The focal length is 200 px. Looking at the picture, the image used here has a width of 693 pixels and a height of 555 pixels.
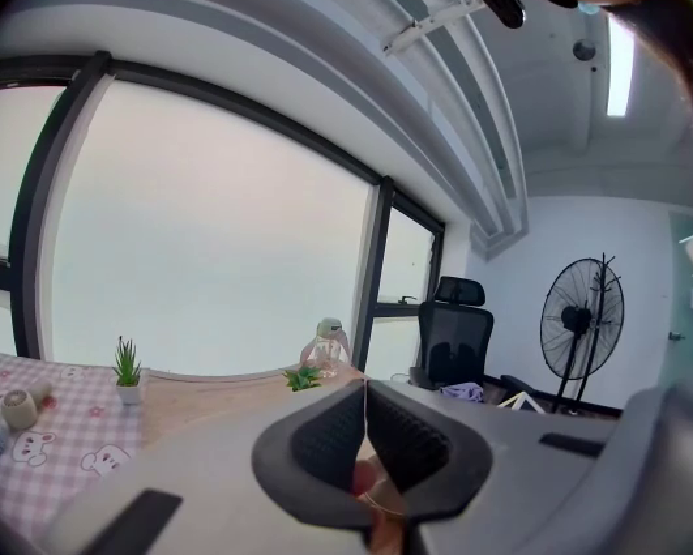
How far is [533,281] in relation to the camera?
5.970 ft

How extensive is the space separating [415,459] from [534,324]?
9.340 feet

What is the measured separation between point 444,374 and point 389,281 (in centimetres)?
74.6

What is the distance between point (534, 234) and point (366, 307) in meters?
2.454

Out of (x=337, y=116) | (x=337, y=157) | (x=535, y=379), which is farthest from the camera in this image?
(x=535, y=379)

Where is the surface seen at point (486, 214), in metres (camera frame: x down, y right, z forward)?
(-0.708, 1.526, 1.811)

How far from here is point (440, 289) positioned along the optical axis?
3.849 ft

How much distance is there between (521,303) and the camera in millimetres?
1899

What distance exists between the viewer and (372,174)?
1.192 metres

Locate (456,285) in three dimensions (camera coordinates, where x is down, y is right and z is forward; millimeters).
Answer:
(49, 717, 1170)

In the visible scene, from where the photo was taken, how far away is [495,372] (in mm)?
1990

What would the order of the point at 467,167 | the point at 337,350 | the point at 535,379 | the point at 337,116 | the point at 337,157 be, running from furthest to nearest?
the point at 535,379
the point at 467,167
the point at 337,157
the point at 337,116
the point at 337,350

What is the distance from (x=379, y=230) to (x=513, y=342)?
2.282 m

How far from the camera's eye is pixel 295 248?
980 millimetres

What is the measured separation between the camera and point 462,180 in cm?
137.4

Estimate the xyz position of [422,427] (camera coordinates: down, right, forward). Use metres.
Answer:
(0.054, 0.026, 0.057)

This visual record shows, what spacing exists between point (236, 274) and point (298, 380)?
58.9 centimetres

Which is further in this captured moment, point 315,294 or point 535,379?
point 535,379

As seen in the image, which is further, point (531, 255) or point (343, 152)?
point (531, 255)

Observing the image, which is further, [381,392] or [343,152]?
[343,152]

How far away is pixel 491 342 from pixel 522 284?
0.867 metres

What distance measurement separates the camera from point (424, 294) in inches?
71.63

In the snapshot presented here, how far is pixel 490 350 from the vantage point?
2.096 meters
